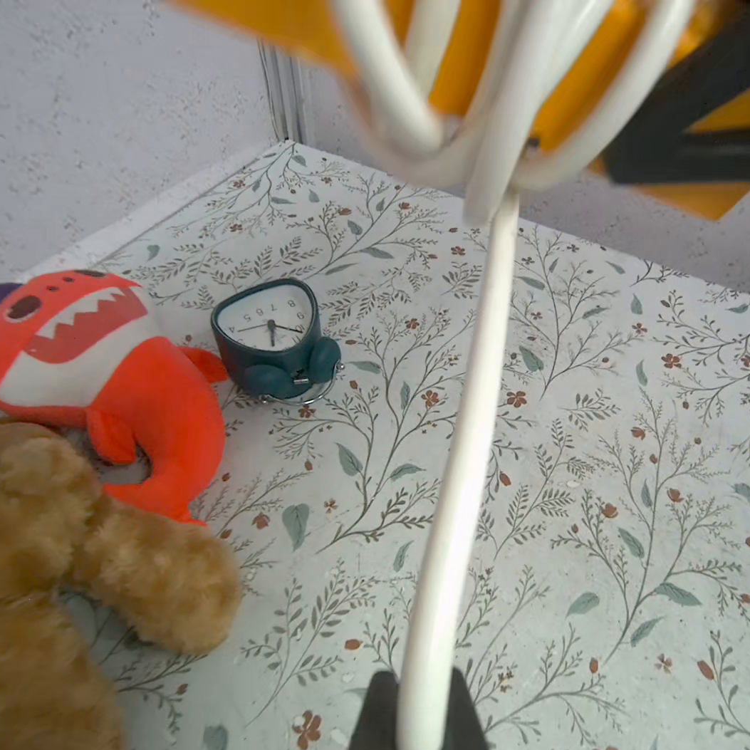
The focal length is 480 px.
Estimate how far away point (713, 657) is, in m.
0.306
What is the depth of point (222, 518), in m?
0.341
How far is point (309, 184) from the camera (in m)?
0.617
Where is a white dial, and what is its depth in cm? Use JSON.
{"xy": [264, 318], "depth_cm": 38.9}
